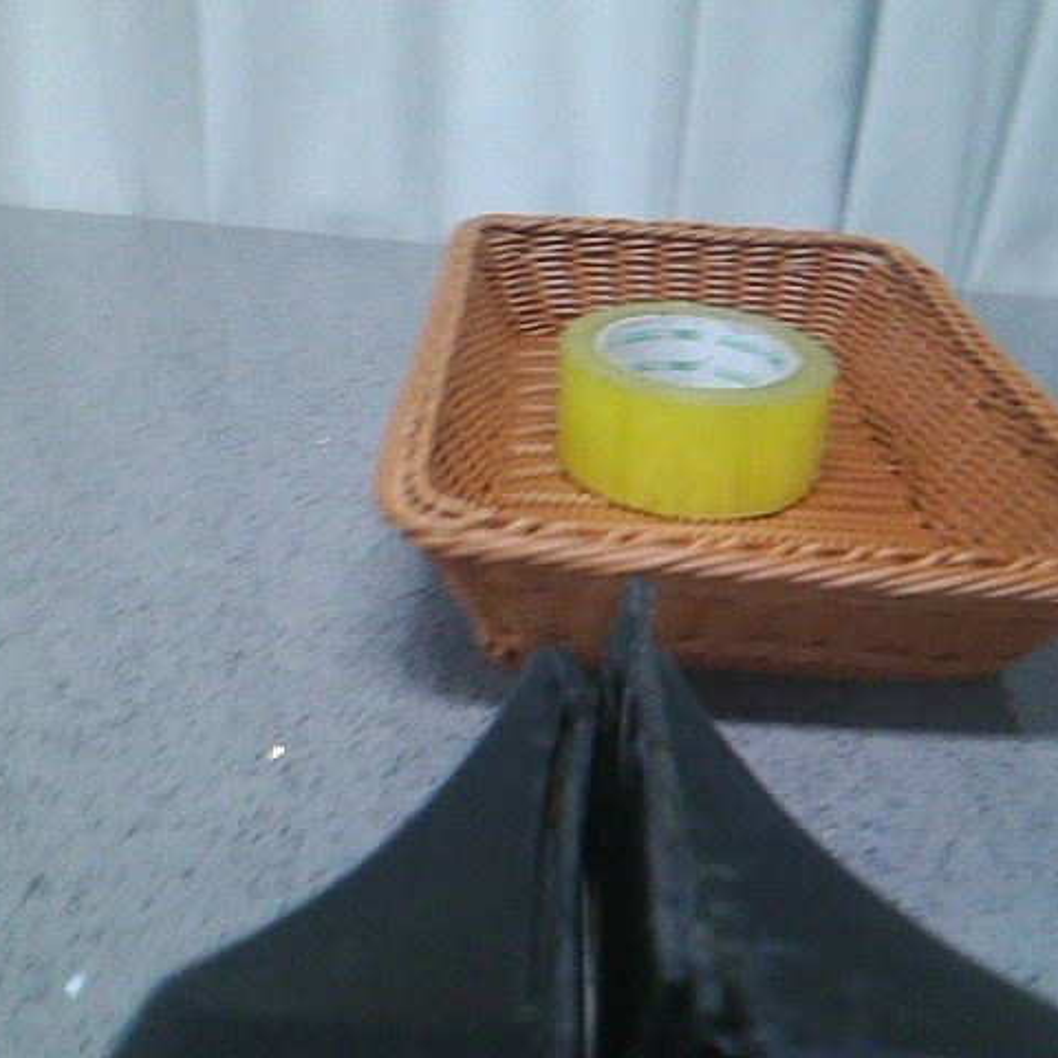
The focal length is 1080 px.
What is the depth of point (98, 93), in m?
0.710
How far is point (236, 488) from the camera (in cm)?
43.8
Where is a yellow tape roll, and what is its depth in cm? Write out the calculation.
Location: (693, 406)
Edge pixels: (561, 407), (826, 412)
Apparent size = √((826 − 561)² + (412 − 407)²) = 265 px
True size ≈ 10.3 cm
Distance from the camera = focal length × true size / apparent size = 1080 × 10.3 / 265 = 42.0 cm
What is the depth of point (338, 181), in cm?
74.5
